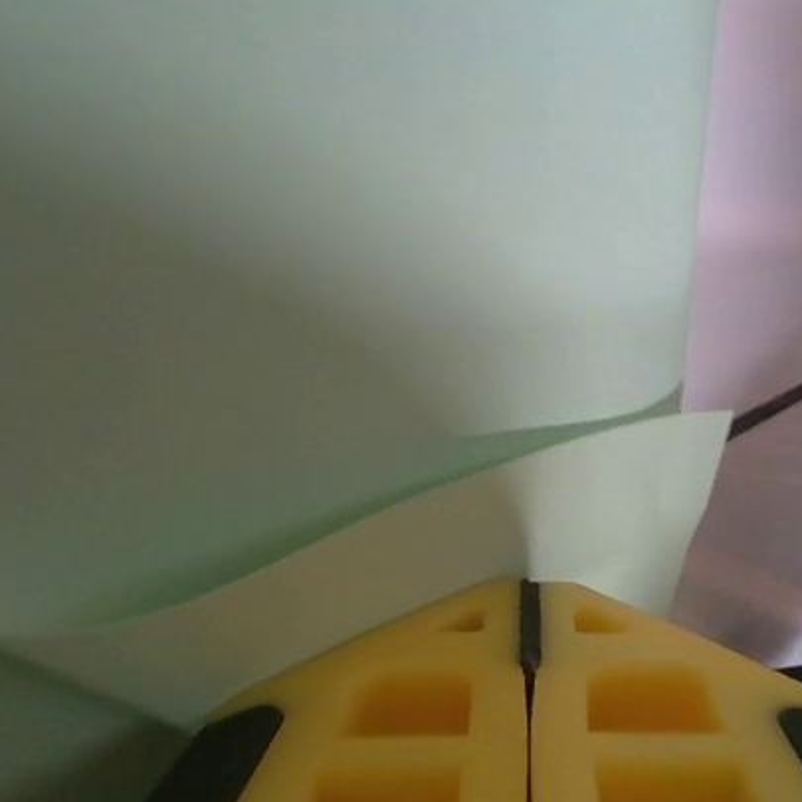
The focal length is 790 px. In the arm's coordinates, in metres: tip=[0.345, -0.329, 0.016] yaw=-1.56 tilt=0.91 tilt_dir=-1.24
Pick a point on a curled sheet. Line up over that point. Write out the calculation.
Curled sheet: at (599, 509)
Spot straight below the gripper: (498, 605)
Offset right in the image ≈ 0.019 m
Offset up in the image ≈ 0.007 m
Image right, in the arm's axes = (cos(yaw), sin(yaw)) = (cos(-1.56), sin(-1.56)) = (0.011, -1.000)
Image up, in the arm's axes = (-sin(yaw), cos(yaw)) = (1.000, 0.011)
Move = offset right · image right + offset up · image up = 0.019 · (0.011, -1.000) + 0.007 · (1.000, 0.011) = (0.007, -0.019) m
Goal = tip + move = (0.345, -0.329) + (0.007, -0.019) = (0.352, -0.348) m
Distance to move = √(0.007² + (-0.019)²) = 0.02025 m
Lined up before the move (within 0.02 m)? 0.02025 ≥ 0.02, so no
